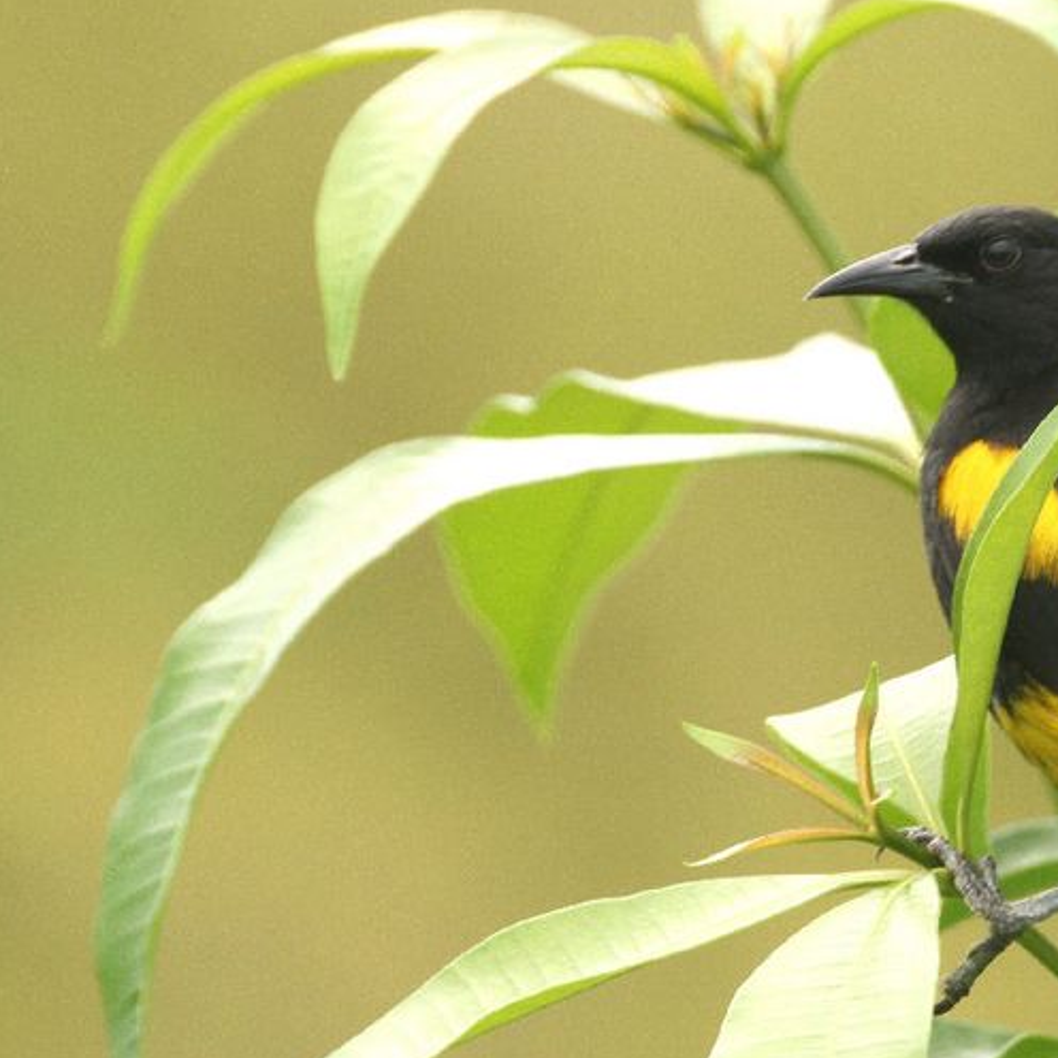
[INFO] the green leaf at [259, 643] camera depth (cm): 55
